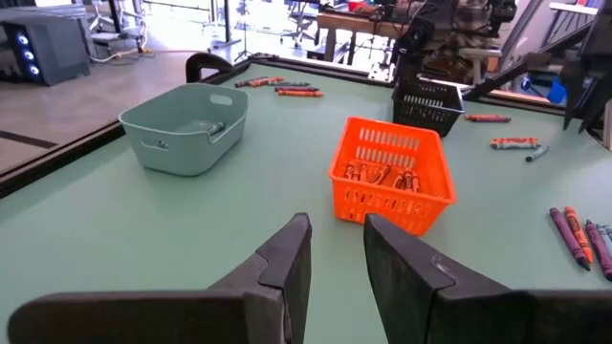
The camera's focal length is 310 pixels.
**What about the orange-red crayon at (x=570, y=213), within 30 in of the jaw tips?**
yes

**Sighting down the gripper, is the orange basket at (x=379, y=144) within 2 in of that line?**
no

**Could you tell me how far to the left or right the teal tray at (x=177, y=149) is from the fingers?**
left 6.3 in

